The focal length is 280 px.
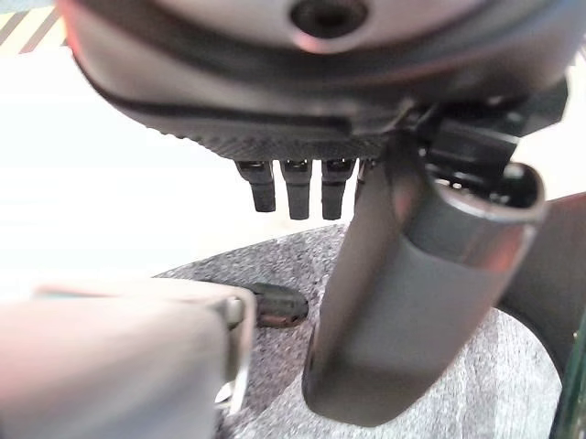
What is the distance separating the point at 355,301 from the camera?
0.065m

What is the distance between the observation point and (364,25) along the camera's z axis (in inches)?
1.71

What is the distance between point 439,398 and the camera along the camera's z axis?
541mm

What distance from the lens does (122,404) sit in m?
0.100

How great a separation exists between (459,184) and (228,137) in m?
0.054

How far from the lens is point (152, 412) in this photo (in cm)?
10.8

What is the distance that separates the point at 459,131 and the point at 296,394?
49.0 cm

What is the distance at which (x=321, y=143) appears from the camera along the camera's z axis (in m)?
0.074

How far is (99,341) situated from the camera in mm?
109

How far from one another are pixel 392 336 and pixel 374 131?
47mm

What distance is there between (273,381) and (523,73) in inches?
19.26

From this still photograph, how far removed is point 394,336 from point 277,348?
16.91 inches

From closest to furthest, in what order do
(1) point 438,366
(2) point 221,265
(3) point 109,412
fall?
(1) point 438,366, (3) point 109,412, (2) point 221,265

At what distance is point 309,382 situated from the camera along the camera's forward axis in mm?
93

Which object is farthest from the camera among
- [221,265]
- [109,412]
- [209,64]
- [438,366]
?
[221,265]

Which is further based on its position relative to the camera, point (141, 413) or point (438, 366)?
point (141, 413)

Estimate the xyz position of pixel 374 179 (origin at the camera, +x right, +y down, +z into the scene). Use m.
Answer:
(0.016, -0.012, 0.065)

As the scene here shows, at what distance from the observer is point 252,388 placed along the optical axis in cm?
43.7

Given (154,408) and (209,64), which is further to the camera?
(154,408)

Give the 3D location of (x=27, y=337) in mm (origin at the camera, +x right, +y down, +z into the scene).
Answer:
(-101, 38, 98)

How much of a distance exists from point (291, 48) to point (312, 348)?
8.1cm

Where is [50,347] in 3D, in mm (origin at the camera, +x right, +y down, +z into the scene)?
(-92, 42, 98)

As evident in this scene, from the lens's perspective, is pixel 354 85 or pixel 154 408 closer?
pixel 354 85
